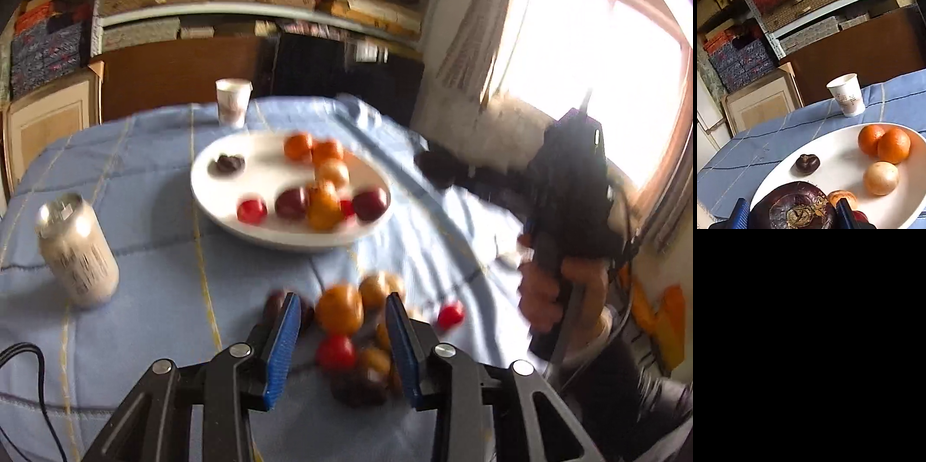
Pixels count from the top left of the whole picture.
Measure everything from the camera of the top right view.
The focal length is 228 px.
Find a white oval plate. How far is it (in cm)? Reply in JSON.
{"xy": [913, 208], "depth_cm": 19.2}
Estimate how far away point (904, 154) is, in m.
0.269
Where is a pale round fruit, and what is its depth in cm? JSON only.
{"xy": [880, 178], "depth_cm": 24.7}
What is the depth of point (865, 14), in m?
1.141
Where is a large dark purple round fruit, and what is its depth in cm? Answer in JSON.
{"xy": [794, 221], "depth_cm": 10.6}
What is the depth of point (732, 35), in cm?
159.8
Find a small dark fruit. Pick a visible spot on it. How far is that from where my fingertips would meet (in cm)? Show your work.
Where the fingertips would meet: pixel (795, 209), depth ~ 12.9 cm
Small dark fruit: pixel (807, 163), depth ~ 36.6 cm
Ahead = object depth - fingertip depth = 36.6 - 12.9 = 23.7 cm
Right of the fingertips ~ 2.2 cm
Down from the fingertips ~ -0.9 cm
Straight-line distance = sqrt(ahead**2 + right**2 + down**2) = sqrt(23.7**2 + 2.2**2 + (-0.9)**2) = 23.8 cm
